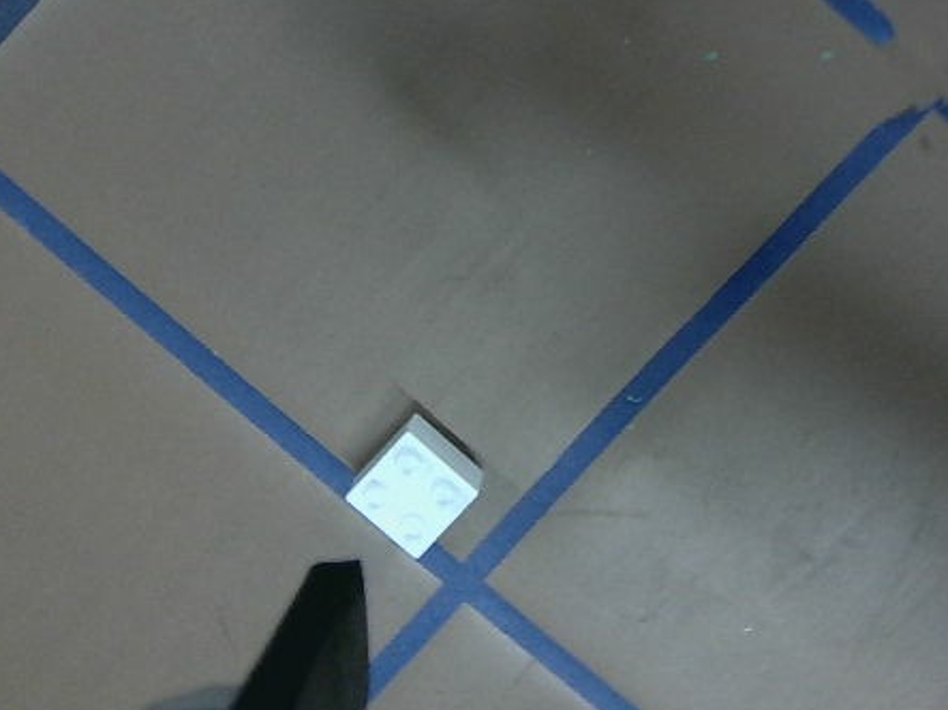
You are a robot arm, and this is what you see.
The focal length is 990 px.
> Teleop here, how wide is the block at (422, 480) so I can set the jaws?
approx. 3.9 cm
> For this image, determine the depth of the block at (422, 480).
approx. 34.1 cm
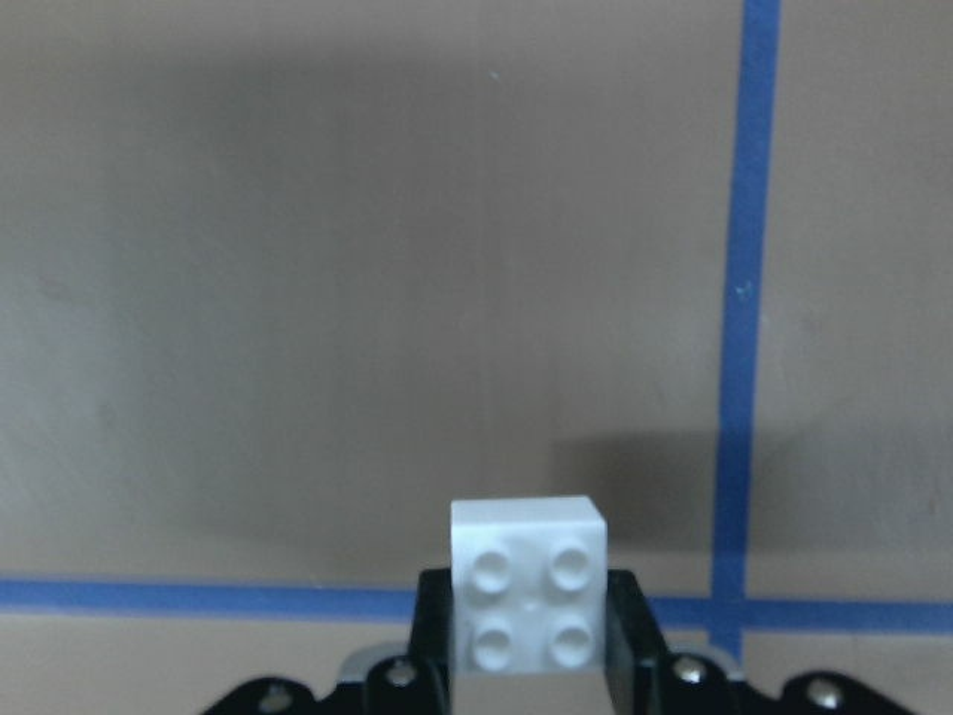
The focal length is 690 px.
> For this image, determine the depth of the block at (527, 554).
approx. 15.1 cm
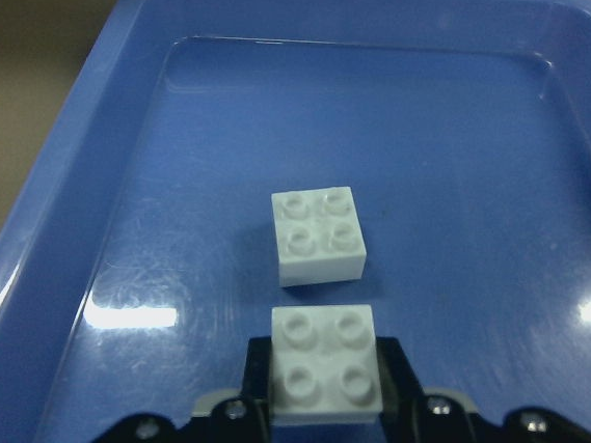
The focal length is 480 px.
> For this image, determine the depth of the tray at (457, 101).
approx. 24.9 cm
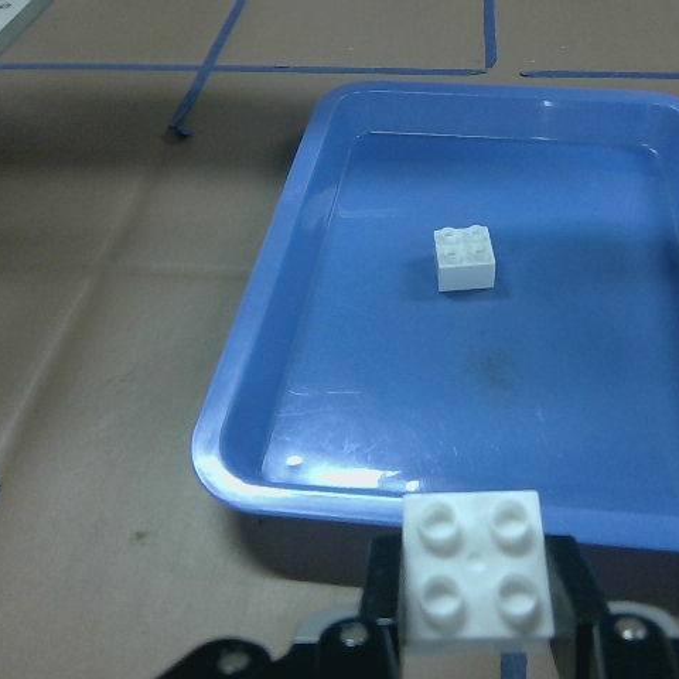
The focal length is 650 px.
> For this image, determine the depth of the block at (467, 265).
approx. 36.3 cm
